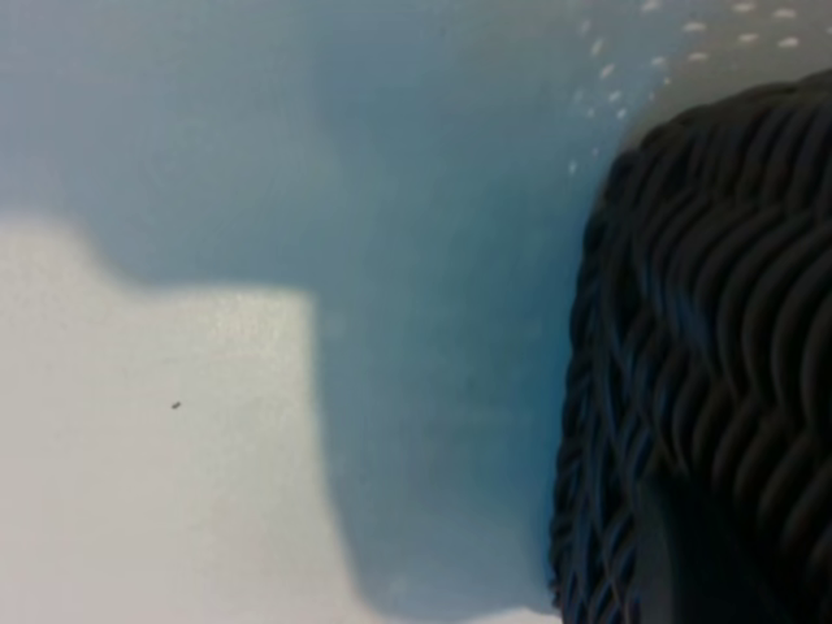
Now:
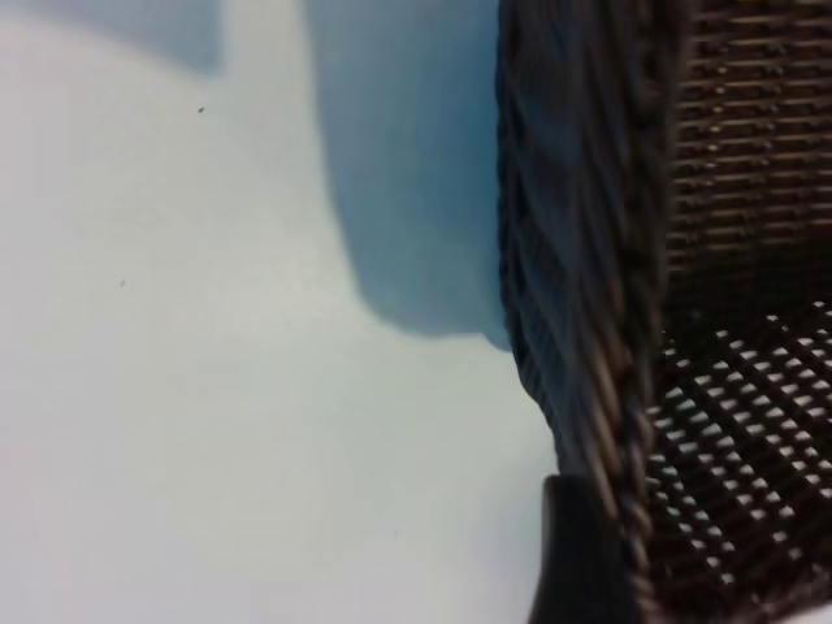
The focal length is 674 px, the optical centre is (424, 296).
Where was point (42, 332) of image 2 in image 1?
out of view
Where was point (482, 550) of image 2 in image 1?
out of view
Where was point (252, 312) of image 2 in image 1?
[238, 601]
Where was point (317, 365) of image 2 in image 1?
out of view
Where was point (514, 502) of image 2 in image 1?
out of view
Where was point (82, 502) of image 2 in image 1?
out of view
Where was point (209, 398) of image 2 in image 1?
out of view
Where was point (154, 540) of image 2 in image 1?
out of view
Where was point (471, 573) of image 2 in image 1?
out of view
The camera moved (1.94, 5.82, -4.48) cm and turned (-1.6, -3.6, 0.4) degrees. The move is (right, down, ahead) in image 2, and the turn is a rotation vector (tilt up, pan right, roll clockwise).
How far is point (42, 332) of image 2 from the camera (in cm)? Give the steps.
In image 1: out of view, so can't triangulate
Estimated depth ≈ 17.7 cm
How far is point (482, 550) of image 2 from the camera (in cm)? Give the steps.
In image 1: out of view, so can't triangulate
Estimated depth ≈ 29.3 cm
